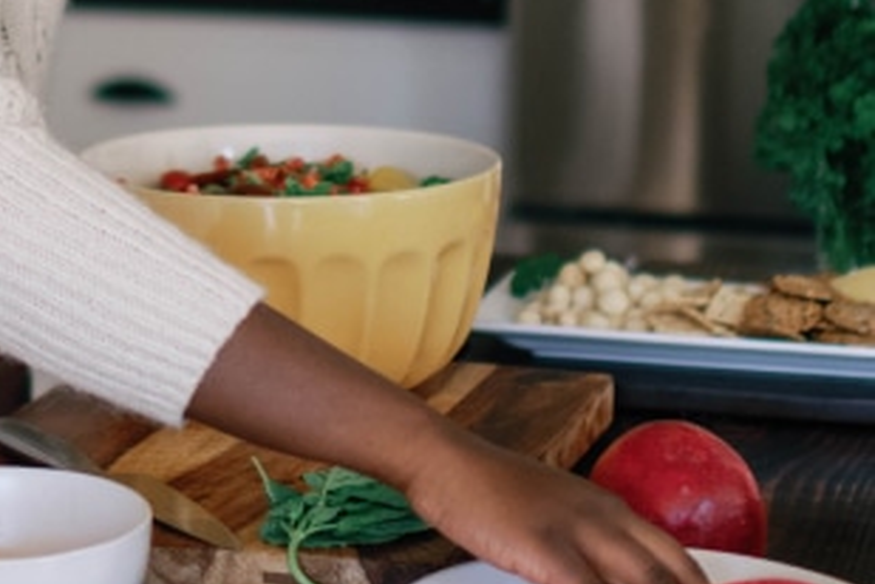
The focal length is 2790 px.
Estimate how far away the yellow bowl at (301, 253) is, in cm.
159.2
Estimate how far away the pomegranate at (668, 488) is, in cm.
137.3
